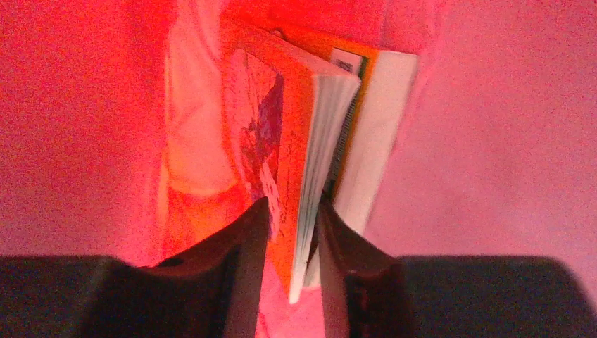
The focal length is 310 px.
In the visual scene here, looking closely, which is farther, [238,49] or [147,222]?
[147,222]

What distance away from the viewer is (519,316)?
0.029 meters

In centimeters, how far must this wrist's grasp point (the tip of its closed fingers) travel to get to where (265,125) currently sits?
4.2

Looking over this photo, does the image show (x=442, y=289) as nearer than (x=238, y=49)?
Yes

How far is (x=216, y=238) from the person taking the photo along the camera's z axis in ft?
0.313

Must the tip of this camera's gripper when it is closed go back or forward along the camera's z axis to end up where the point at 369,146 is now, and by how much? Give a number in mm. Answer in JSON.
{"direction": "back", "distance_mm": 23}

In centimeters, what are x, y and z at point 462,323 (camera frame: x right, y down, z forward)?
(1.5, 1.5, 2.9)

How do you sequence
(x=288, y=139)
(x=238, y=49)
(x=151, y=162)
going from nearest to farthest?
(x=288, y=139) < (x=238, y=49) < (x=151, y=162)

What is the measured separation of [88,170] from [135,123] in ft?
0.190

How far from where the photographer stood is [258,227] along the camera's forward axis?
0.392 ft

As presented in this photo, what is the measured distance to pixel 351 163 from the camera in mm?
125

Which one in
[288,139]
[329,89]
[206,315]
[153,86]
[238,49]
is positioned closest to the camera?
[206,315]

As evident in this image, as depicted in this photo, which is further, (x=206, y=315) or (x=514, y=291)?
(x=206, y=315)

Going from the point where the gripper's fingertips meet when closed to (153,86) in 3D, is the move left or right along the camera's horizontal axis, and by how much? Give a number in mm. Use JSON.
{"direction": "left", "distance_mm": 111}

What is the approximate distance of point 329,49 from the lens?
129 mm

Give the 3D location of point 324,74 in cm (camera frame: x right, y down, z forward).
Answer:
(0.7, -3.3, 10.8)

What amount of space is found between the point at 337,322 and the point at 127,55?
241 millimetres

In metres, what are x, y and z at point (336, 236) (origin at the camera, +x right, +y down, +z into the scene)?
(0.010, 0.022, 0.096)

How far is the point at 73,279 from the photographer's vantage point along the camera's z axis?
3.2 centimetres

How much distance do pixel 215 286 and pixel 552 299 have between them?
0.058m

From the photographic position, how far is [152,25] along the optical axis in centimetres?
21.4

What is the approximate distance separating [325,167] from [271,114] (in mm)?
43

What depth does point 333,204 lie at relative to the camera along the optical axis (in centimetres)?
13.0

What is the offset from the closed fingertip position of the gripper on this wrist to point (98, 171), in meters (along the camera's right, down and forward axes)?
(-0.167, -0.015, 0.104)

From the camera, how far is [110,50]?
0.730 feet

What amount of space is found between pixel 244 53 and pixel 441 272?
16.6 centimetres
